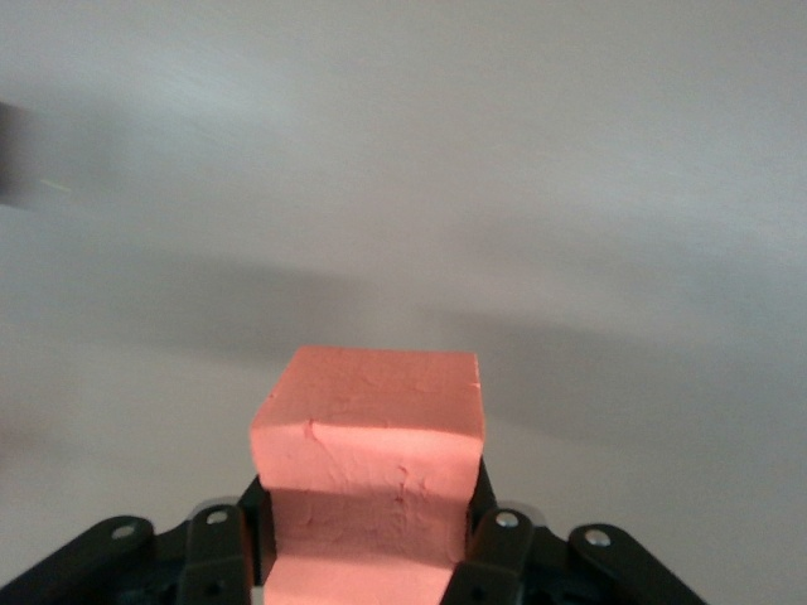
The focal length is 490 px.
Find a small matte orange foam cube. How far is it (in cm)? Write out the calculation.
Location: (368, 435)
Endpoints: (260, 475), (477, 475)
Span in the image = 477 - 260 = 217 px
Actual span ~ 5.7 cm
Depth = focal length * actual span / span in the image = 490 * 5.7 / 217 = 12.9 cm
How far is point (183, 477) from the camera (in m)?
0.350
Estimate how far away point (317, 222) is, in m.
0.296
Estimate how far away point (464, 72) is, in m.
0.268
